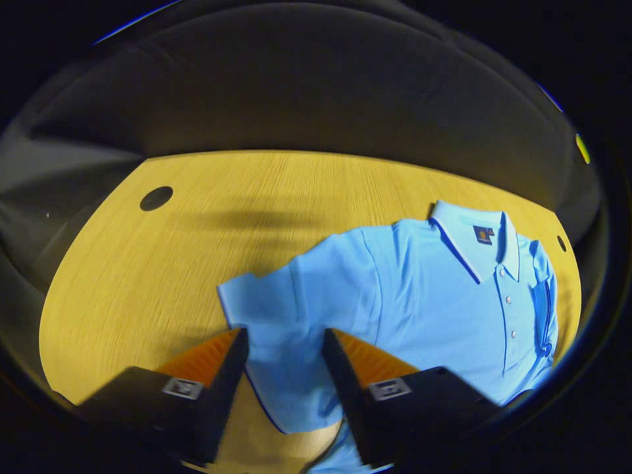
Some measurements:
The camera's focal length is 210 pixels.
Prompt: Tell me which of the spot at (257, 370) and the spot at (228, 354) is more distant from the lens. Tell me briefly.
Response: The spot at (257, 370) is more distant.

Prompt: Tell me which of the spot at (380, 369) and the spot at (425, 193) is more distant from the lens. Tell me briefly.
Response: The spot at (425, 193) is more distant.

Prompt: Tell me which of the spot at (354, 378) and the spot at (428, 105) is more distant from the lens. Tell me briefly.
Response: The spot at (428, 105) is more distant.

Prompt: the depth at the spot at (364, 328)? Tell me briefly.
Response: The camera is 143 mm from the spot at (364, 328).

